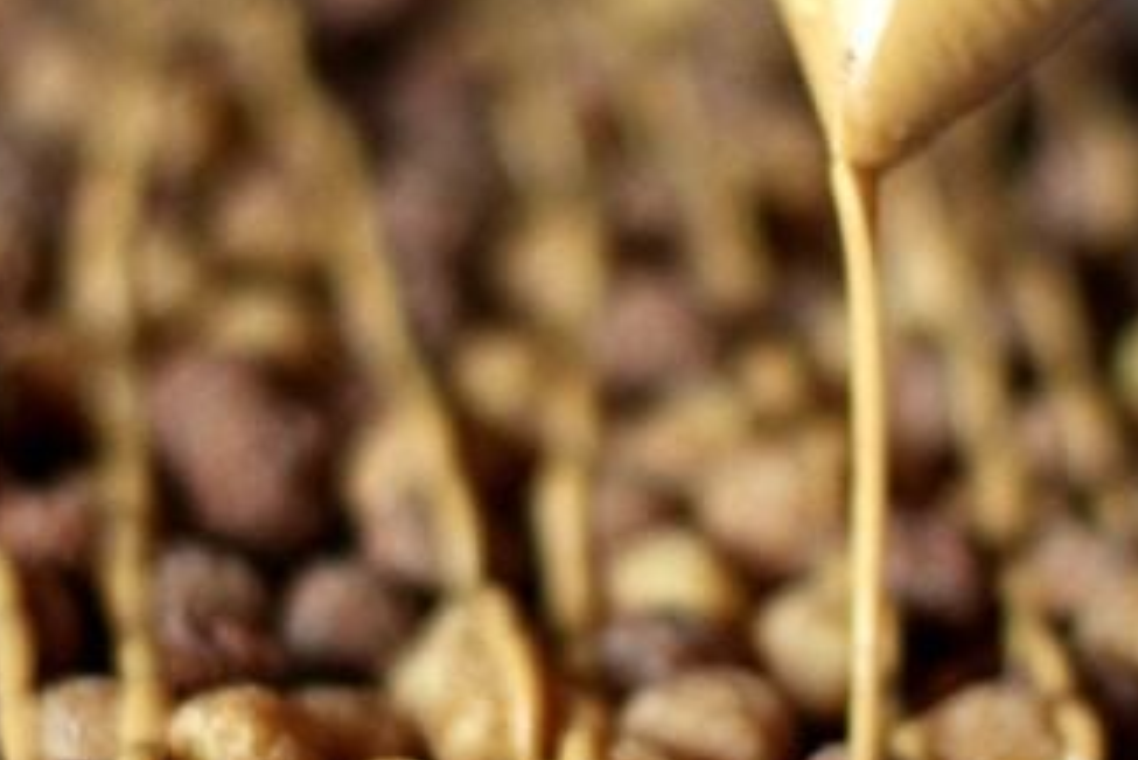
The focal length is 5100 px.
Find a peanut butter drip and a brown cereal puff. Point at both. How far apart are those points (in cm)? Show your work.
Peanut butter drip: at (544, 747), depth ≈ 33.2 cm
Brown cereal puff: at (243, 453), depth ≈ 36.4 cm
Offset across the image ≈ 3.1 cm
Depth offset = 36.4 - 33.2 = 3.2 cm
Straight-line distance = √(offset across the image² + depth offset²) = √(3.1² + 3.2²) = 4.5 cm
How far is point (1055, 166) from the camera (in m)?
0.42
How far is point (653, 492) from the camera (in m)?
0.37
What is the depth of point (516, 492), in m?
0.37
